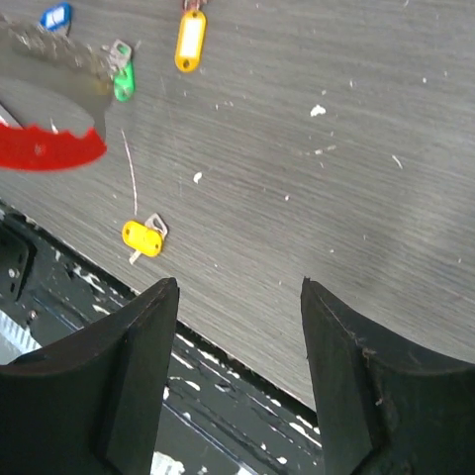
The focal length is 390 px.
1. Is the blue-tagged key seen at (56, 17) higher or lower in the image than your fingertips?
higher
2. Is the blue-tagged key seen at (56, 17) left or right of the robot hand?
left
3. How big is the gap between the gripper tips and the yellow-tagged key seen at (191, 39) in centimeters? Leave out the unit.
24.5
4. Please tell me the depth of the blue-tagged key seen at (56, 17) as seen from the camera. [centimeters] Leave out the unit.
38.7
